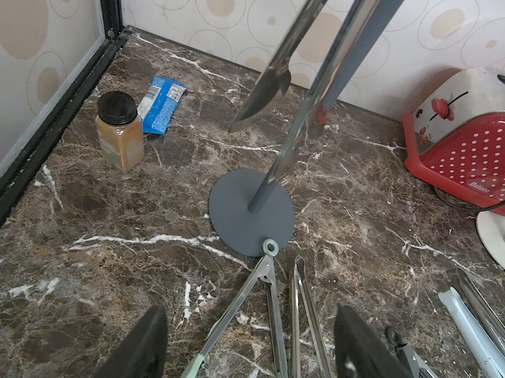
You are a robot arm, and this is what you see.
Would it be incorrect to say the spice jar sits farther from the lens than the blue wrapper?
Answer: Yes.
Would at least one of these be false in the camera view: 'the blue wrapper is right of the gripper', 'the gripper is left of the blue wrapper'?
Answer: Yes.
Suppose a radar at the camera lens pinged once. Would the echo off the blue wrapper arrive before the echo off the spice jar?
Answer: No.
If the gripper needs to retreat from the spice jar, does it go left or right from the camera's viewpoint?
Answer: Right.
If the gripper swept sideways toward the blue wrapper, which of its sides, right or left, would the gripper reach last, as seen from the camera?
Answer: Left.
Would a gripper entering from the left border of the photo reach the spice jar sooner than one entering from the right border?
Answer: Yes.
